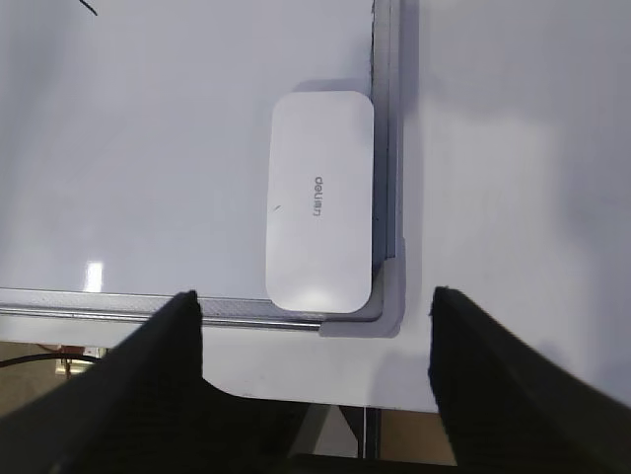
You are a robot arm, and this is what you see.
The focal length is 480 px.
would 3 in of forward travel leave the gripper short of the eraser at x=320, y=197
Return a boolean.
true
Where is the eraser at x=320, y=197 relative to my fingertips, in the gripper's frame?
0.3 in right; 1.3 in down; 6.4 in forward
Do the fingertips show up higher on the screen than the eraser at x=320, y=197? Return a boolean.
false
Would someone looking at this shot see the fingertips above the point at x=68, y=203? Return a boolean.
false
